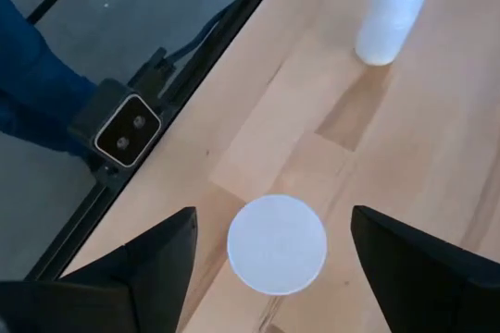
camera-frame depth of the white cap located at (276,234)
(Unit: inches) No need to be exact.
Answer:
5 inches or so.
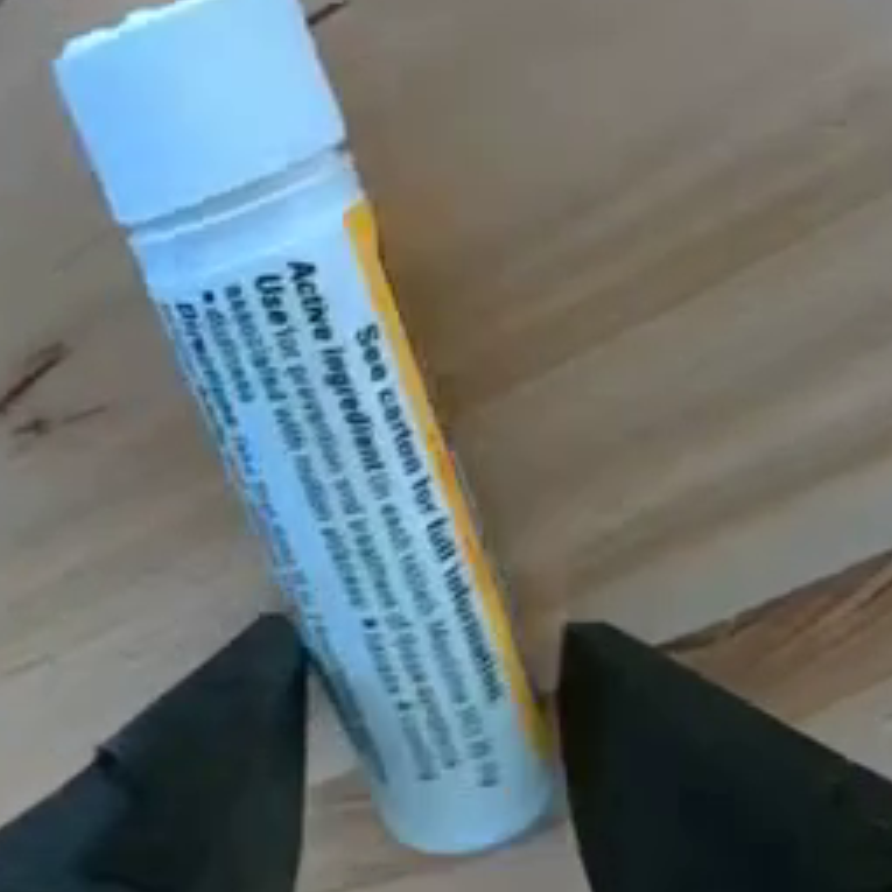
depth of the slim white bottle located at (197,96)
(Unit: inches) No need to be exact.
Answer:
3 inches or so.
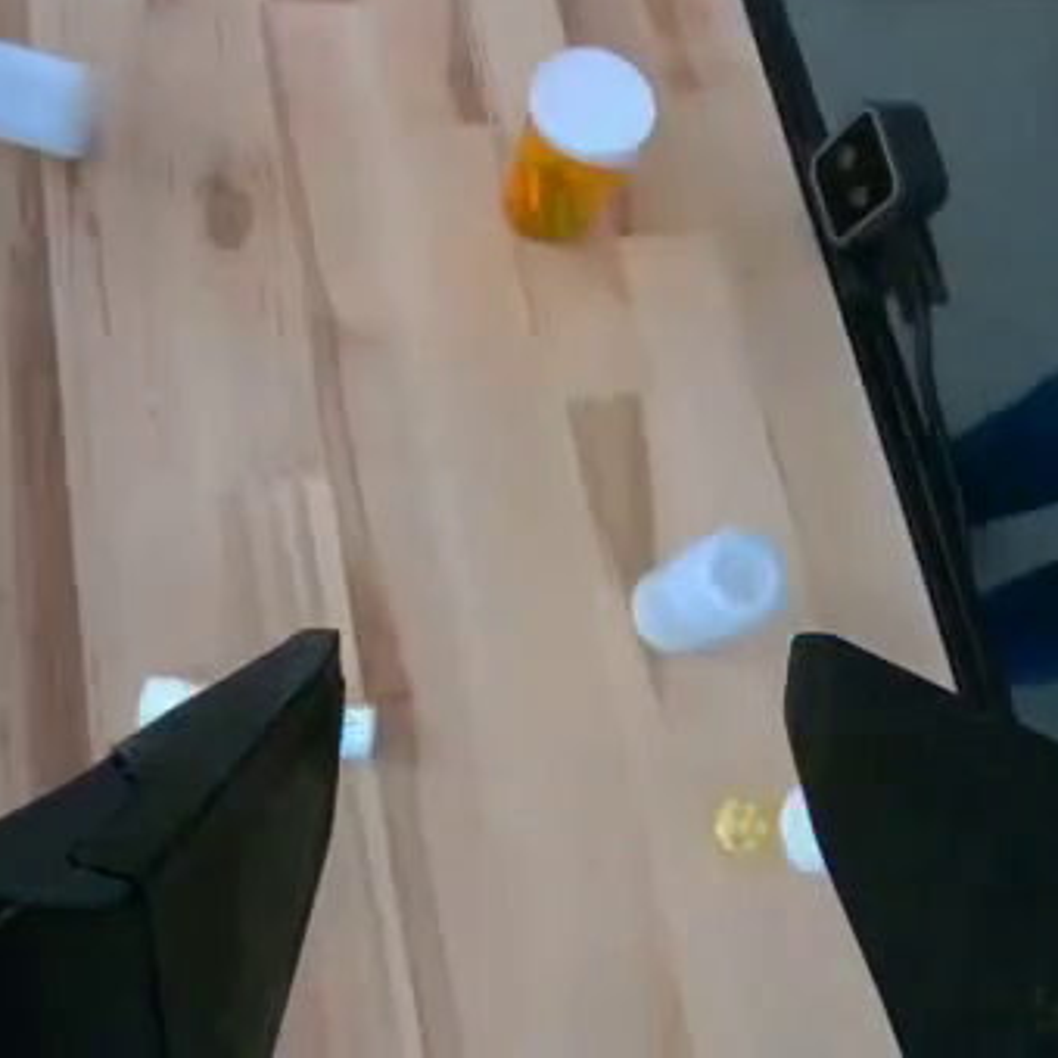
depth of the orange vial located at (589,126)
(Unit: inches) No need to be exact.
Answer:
14 inches or so.
